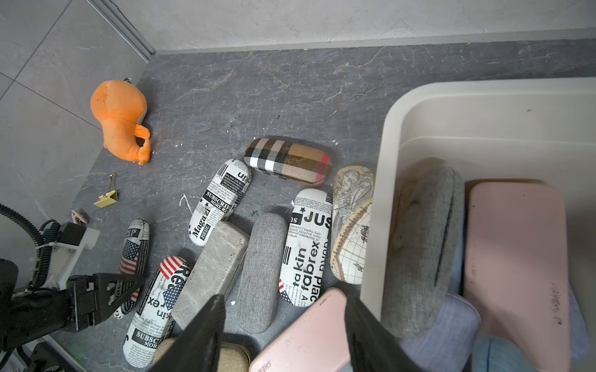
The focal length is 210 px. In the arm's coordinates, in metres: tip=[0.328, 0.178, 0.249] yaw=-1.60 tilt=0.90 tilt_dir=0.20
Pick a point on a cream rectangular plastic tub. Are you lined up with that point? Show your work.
Cream rectangular plastic tub: at (514, 129)
Spot straight below the gripper: (330, 289)
Offset right in the picture ≈ 0.174 m
Offset up in the picture ≈ 0.120 m
Picture right, in the arm's axes = (cos(yaw), sin(yaw)) = (cos(-1.60), sin(-1.60)) = (-0.029, -1.000)
Picture up, in the arm's axes = (-sin(yaw), cos(yaw)) = (1.000, -0.029)
Move = offset right × picture right + offset up × picture up = 0.174 × (-0.029, -1.000) + 0.120 × (1.000, -0.029) = (0.115, -0.177) m
Target = tip + move = (0.328, 0.178) + (0.115, -0.177) = (0.443, 0.001) m
Length of the move = √(0.115² + (-0.177)²) = 0.211 m
Lined up (within 0.02 m)? 0.211 ≥ 0.02, so no
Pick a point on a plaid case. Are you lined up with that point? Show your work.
Plaid case: at (299, 163)
Spot straight below the gripper: (330, 289)
Offset right in the picture ≈ -0.036 m
Offset up in the picture ≈ 0.175 m
Picture right, in the arm's axes = (cos(yaw), sin(yaw)) = (cos(-1.60), sin(-1.60)) = (-0.029, -1.000)
Picture up, in the arm's axes = (-sin(yaw), cos(yaw)) = (1.000, -0.029)
Move = offset right × picture right + offset up × picture up = -0.036 × (-0.029, -1.000) + 0.175 × (1.000, -0.029) = (0.176, 0.031) m
Target = tip + move = (0.328, 0.178) + (0.176, 0.031) = (0.504, 0.209) m
Length of the move = √(0.176² + 0.031²) = 0.179 m
Lined up (within 0.02 m)? 0.179 ≥ 0.02, so no
